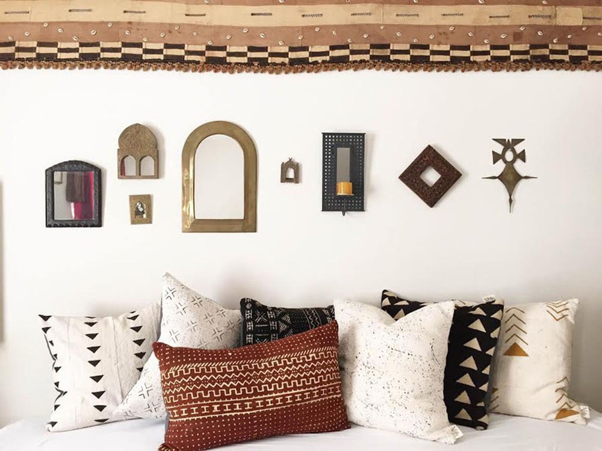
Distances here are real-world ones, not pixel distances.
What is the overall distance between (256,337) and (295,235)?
0.57 metres

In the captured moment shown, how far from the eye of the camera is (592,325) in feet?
8.79

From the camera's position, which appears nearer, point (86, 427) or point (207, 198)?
point (86, 427)

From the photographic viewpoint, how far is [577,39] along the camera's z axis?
2658 millimetres

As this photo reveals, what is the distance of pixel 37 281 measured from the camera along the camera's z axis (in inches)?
103

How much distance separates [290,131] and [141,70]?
711 millimetres

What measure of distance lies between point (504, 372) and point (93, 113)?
2.05m

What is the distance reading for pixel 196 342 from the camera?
2201 millimetres

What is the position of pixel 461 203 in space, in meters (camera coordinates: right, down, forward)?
(0.72, -0.10, 2.66)

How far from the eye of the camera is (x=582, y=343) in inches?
105

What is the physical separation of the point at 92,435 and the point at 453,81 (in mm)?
2065

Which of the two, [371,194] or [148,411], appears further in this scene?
[371,194]

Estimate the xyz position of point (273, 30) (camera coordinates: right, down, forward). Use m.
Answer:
(-0.12, -0.87, 2.63)

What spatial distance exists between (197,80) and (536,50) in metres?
1.52

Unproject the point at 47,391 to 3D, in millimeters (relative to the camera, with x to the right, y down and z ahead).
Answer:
(-1126, 739, 2625)

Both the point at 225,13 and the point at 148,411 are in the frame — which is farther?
the point at 225,13

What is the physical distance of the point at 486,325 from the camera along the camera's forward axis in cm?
228

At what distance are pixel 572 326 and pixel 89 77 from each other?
2.30m

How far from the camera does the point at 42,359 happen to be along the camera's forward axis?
262 cm

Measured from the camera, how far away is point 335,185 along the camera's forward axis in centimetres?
262

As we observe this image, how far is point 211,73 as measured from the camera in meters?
2.63
